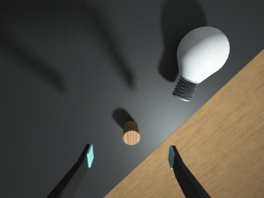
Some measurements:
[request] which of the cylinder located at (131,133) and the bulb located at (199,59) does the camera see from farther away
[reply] cylinder
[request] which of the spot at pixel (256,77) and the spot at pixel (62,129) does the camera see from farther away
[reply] spot at pixel (256,77)
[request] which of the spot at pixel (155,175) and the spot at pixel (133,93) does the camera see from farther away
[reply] spot at pixel (155,175)
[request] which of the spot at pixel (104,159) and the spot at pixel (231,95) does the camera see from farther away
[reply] spot at pixel (231,95)
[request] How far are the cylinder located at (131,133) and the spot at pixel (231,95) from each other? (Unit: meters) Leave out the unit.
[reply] 1.319
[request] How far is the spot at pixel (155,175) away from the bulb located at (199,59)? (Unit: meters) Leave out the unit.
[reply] 1.594
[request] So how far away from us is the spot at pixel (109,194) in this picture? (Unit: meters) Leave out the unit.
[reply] 1.575
